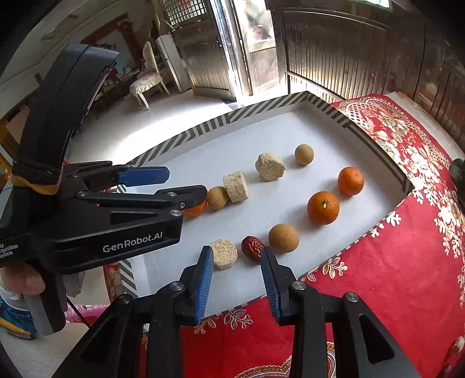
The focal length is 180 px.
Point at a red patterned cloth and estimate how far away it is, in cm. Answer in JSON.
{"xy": [383, 264], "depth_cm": 13.2}
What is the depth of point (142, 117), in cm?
207.0
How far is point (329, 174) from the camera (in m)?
0.19
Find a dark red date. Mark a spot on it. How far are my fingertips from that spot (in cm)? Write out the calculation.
Where the fingertips would meet: pixel (235, 256), depth: about 12.9 cm
Dark red date: pixel (252, 246), depth: about 15.7 cm
Ahead = object depth - fingertip depth = 15.7 - 12.9 = 2.8 cm
Right of the fingertips: about 1.6 cm
Down from the fingertips: about -0.1 cm
Total distance = sqrt(ahead^2 + right^2 + down^2) = sqrt(2.8^2 + 1.6^2 + (-0.1)^2) = 3.2 cm
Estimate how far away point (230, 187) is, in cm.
17.8
